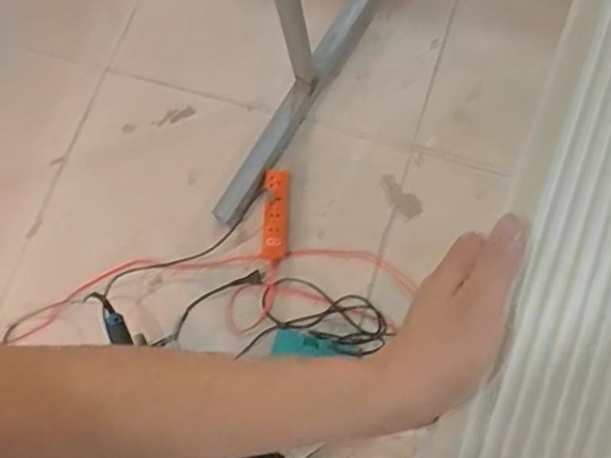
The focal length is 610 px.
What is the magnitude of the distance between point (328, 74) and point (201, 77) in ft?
1.123

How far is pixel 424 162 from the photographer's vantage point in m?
1.453

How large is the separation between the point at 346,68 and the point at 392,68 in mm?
116

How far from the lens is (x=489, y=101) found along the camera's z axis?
4.897 feet

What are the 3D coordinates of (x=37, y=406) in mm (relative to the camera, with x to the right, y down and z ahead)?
(-135, 90, 311)

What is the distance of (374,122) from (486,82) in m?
0.297

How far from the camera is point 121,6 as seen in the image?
171.4 centimetres

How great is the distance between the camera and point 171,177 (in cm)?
148.8

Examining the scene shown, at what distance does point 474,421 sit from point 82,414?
222 millimetres

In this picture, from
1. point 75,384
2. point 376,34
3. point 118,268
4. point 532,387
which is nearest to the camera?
point 75,384

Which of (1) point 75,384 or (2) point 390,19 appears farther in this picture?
(2) point 390,19

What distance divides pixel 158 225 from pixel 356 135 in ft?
1.720

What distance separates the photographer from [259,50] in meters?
1.609

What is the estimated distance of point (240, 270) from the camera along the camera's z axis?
1393 mm

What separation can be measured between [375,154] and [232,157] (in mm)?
343

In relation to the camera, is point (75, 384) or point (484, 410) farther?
point (484, 410)

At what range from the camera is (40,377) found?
31.6cm

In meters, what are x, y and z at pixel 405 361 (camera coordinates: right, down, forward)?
(0.057, 0.075, 0.347)

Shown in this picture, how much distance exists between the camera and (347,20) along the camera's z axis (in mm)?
1583

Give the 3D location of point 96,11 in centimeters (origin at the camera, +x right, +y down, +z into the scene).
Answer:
(-59.6, -62.1, 175.3)

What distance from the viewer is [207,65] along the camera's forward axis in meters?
1.620

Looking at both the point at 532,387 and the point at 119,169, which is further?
the point at 119,169

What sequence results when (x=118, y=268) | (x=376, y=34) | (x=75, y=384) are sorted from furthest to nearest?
(x=376, y=34) → (x=118, y=268) → (x=75, y=384)
